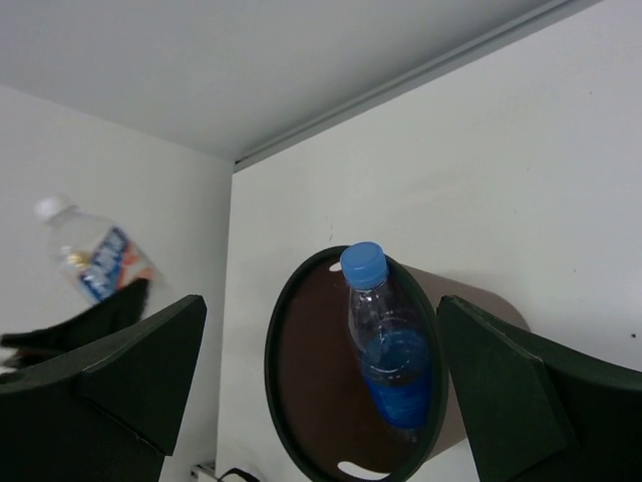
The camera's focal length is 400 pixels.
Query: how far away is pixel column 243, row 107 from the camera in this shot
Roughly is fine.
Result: about 81 cm
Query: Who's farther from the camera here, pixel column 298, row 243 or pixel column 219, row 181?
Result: pixel column 219, row 181
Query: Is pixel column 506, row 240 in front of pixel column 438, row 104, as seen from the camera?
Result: yes
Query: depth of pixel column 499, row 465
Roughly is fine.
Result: about 10 cm
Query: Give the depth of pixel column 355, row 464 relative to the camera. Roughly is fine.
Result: about 34 cm
